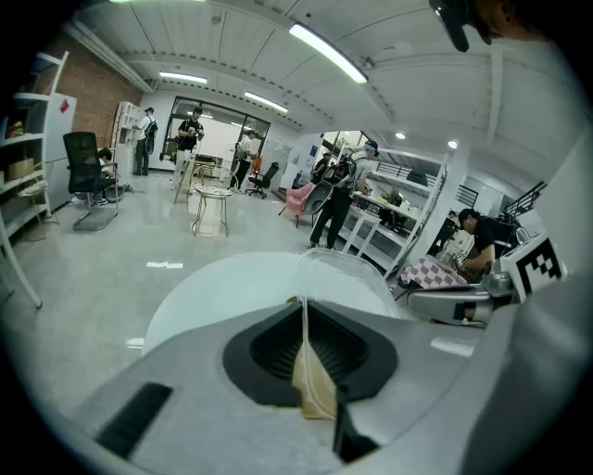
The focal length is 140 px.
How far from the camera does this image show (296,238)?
83.43 inches

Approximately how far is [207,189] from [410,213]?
8.471 feet

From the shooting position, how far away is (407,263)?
6.528ft

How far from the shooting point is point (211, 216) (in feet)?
5.926

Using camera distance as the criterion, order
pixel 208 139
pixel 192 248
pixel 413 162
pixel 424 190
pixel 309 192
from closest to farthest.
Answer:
1. pixel 192 248
2. pixel 424 190
3. pixel 413 162
4. pixel 309 192
5. pixel 208 139

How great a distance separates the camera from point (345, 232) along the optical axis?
9.121 feet

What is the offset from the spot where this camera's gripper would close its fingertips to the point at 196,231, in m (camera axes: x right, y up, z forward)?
(-1.183, 0.100, 1.273)

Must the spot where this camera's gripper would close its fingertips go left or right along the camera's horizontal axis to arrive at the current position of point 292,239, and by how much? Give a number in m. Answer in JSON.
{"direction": "left", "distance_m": 0.125}

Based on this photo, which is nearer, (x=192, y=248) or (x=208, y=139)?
(x=192, y=248)

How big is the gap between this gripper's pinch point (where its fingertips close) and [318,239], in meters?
1.832

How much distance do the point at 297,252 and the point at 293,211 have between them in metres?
1.046

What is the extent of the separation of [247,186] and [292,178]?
1.821 metres

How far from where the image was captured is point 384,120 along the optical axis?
2212mm

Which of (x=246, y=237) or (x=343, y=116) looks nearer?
(x=246, y=237)

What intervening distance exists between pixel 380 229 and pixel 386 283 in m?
0.802

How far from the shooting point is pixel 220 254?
1.232 m

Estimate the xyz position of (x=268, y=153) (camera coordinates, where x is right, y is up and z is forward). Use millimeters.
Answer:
(-1080, 2764, 4263)

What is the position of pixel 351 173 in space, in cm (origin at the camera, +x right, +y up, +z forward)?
(57.1, 68.8, 143.9)

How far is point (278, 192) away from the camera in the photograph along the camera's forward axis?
4.787 m

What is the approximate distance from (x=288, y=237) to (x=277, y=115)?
440.4 cm

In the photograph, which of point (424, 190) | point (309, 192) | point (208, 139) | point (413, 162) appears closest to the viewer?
point (424, 190)

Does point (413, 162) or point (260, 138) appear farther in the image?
point (260, 138)

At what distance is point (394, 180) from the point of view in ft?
6.118

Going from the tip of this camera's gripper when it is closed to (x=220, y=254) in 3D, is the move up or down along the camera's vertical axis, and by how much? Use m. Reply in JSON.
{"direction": "down", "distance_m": 0.130}

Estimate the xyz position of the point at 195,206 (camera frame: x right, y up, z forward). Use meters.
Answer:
(-1.664, 0.466, 1.911)

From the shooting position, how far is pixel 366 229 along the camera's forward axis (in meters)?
2.837

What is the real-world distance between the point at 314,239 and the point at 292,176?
3.844 metres
